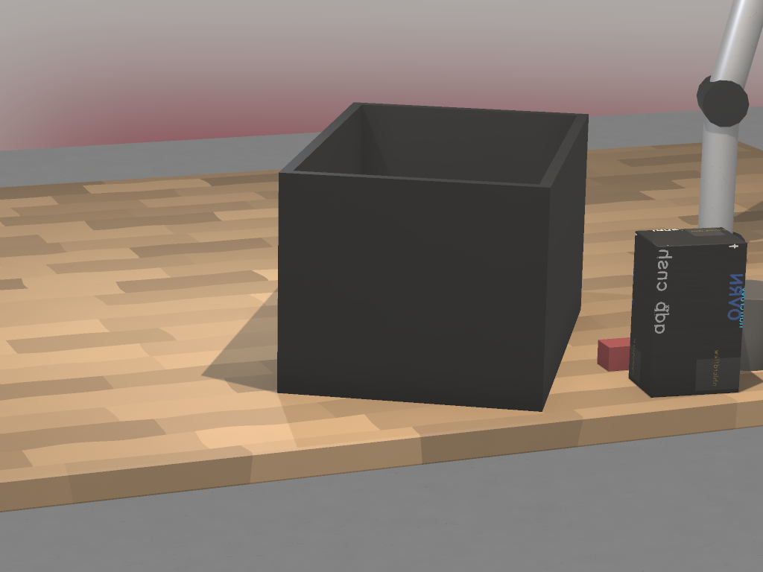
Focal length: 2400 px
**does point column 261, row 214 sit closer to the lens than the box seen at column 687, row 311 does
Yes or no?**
No

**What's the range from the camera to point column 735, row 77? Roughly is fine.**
2.8 m

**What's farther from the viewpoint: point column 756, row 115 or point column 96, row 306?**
Point column 756, row 115

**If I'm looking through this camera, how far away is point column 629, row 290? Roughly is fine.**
2.7 m

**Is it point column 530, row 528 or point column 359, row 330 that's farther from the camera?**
Point column 530, row 528

